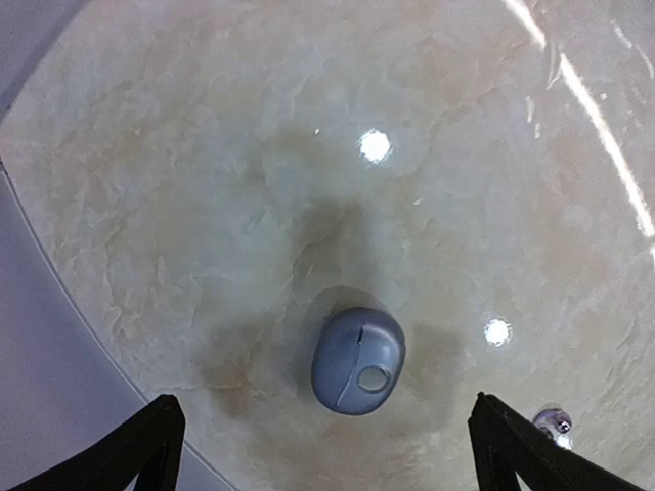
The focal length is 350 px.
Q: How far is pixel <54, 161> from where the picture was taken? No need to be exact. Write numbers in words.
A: Twenty centimetres
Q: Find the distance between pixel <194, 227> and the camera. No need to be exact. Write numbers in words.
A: Twenty centimetres
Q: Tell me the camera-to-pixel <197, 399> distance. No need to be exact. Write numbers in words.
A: Twenty-one centimetres
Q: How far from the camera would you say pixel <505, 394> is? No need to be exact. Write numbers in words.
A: Nineteen centimetres
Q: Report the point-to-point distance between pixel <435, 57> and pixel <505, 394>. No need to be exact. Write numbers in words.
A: Twenty-one centimetres
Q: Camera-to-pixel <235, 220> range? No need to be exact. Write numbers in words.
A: Nineteen centimetres
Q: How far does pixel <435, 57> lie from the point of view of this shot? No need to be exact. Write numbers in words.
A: Seventeen centimetres
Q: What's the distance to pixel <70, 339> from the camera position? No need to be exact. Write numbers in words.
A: Twenty-three centimetres
